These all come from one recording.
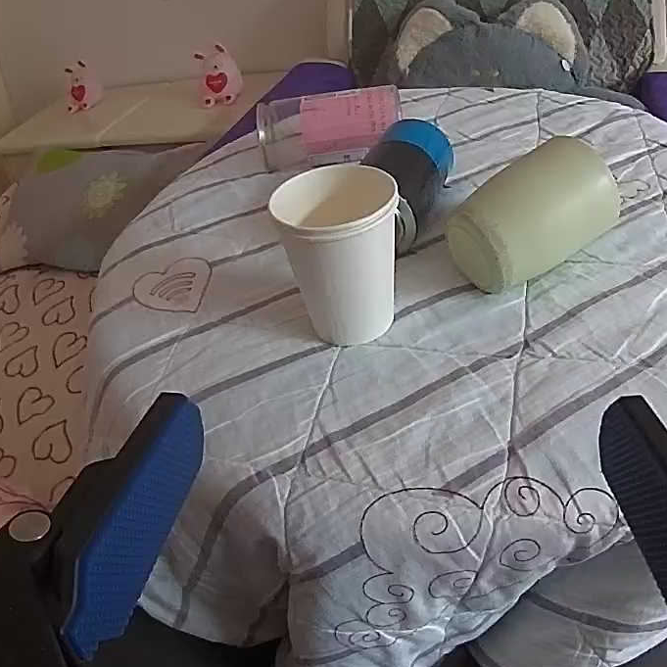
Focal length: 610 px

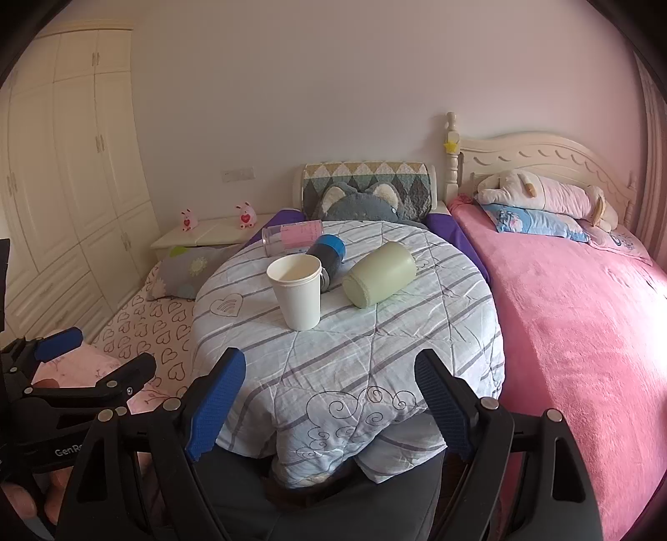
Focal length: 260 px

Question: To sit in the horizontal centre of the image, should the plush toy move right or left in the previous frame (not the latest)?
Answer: right

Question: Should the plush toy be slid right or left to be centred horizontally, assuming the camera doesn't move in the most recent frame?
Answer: left

